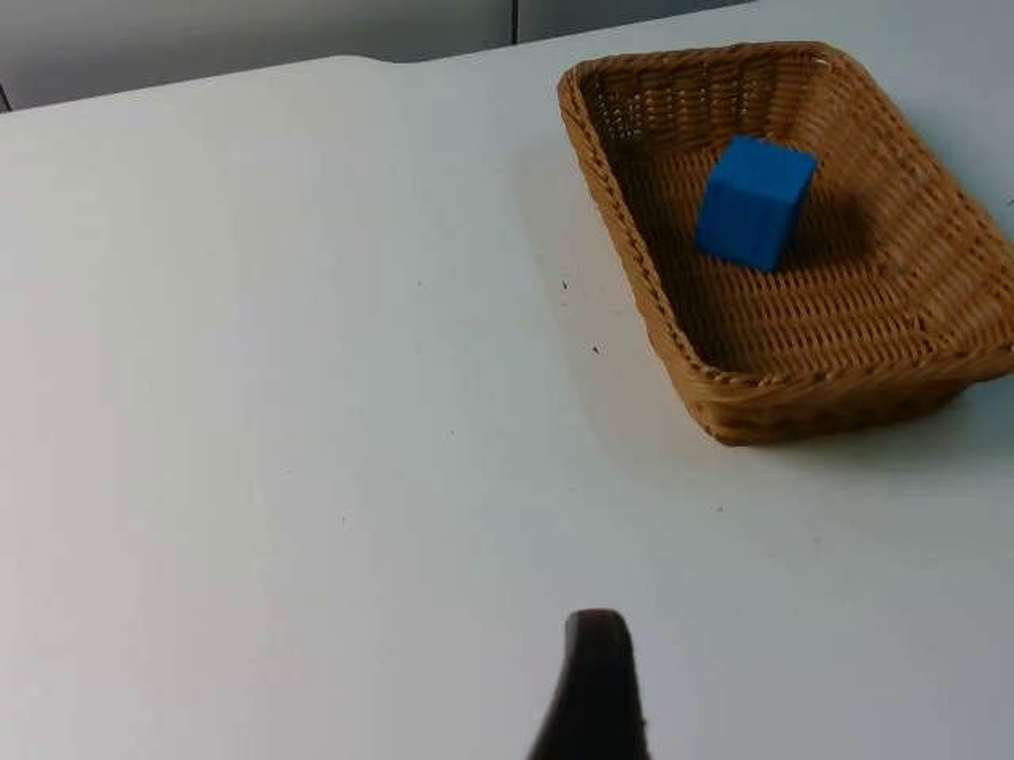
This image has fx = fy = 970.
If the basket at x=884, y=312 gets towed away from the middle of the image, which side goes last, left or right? left
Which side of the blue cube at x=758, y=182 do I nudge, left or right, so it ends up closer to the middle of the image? right
